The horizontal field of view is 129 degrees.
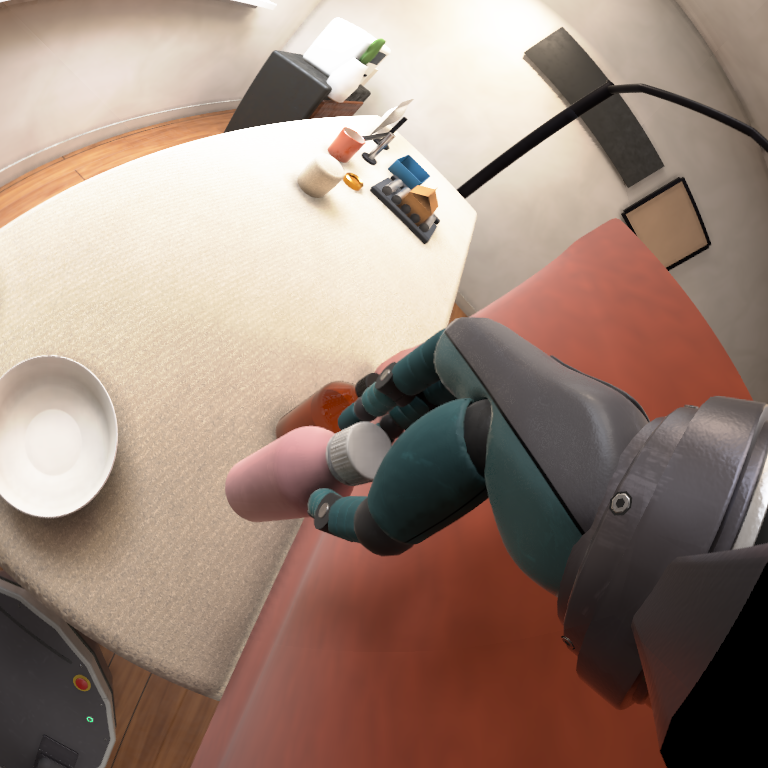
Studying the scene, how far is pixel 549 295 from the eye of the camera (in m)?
0.34

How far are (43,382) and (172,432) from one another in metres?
0.19

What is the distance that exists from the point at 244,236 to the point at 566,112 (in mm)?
1837

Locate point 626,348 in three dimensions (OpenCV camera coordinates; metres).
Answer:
(0.188, -0.028, 0.218)

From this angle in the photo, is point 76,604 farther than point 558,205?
No

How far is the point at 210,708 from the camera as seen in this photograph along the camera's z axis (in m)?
0.65

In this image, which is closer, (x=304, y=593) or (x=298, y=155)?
(x=304, y=593)

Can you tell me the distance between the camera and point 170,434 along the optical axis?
0.37 metres

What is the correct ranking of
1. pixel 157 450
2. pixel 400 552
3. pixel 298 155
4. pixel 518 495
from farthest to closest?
1. pixel 298 155
2. pixel 157 450
3. pixel 400 552
4. pixel 518 495

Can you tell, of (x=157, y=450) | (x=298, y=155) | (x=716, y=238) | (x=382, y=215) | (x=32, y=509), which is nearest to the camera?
(x=32, y=509)

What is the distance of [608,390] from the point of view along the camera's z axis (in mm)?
64

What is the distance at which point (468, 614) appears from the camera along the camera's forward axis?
0.510ft

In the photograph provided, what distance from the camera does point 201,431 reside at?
40.5 centimetres

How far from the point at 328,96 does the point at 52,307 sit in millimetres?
1663

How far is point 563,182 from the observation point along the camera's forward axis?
6.029 ft

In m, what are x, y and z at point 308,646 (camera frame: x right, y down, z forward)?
(-0.062, 0.216, 0.218)

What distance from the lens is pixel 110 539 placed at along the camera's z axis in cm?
27.2

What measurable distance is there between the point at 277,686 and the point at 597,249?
0.56m

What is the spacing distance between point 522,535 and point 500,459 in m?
0.02

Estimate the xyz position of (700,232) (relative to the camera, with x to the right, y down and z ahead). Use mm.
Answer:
(2343, -1122, 1568)

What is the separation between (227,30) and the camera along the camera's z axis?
3.485 feet

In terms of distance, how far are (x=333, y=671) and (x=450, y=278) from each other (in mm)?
1097
